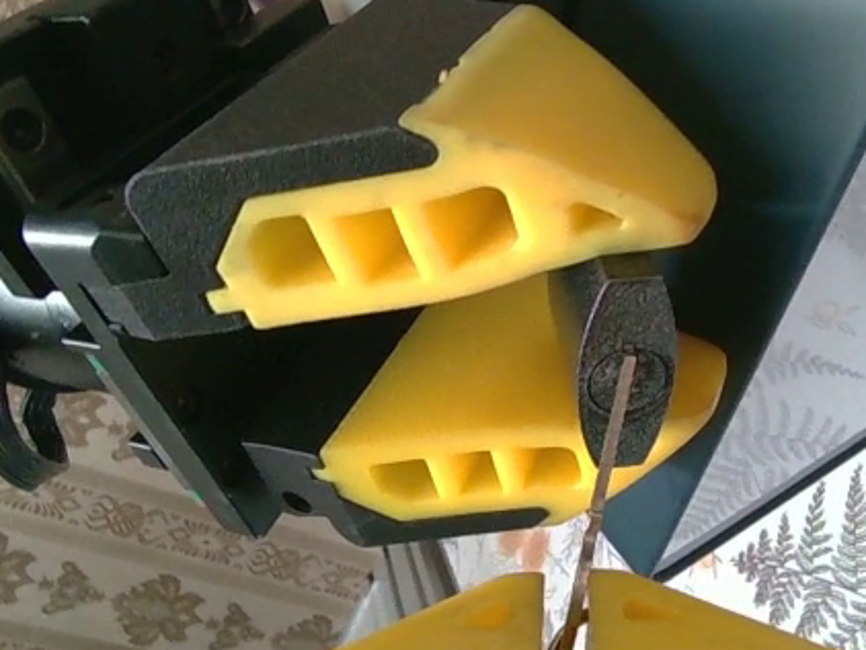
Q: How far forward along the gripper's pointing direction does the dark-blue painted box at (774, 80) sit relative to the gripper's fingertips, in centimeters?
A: 3.7
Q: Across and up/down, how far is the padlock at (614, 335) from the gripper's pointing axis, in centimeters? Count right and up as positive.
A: [0.6, 2.6]
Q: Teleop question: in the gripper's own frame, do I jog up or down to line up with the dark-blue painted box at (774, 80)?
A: up
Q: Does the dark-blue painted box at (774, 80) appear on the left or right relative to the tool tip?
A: right
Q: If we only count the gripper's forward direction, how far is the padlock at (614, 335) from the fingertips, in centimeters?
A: 1.9
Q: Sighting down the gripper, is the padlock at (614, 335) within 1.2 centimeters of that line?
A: No.
